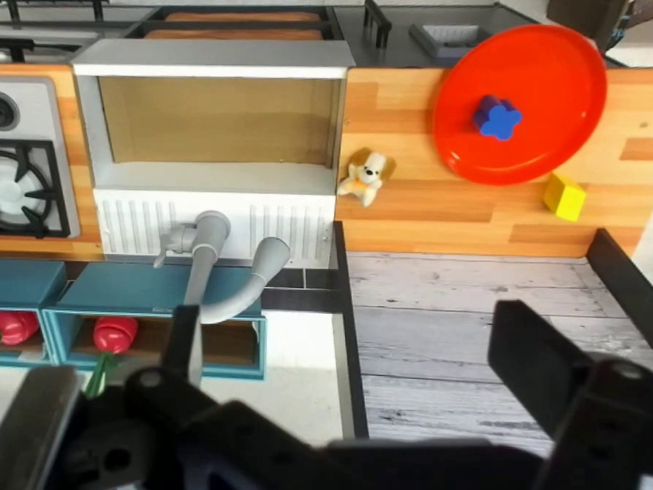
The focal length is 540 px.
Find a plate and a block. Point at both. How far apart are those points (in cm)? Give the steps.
Plate: pixel (567, 80), depth ≈ 59.3 cm
Block: pixel (496, 118), depth ≈ 59.9 cm
Offset across the image ≈ 8.5 cm
Depth offset = 59.9 − 59.3 = 0.6 cm
Distance = √(offset across the image² + depth offset²) = √(8.5² + 0.6²) = 8.5 cm
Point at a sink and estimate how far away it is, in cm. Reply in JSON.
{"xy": [213, 178], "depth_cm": 75.2}
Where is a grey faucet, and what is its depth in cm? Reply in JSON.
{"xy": [251, 287], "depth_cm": 61.9}
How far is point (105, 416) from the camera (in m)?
0.111
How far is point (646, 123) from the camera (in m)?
0.617
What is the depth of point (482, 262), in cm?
73.3
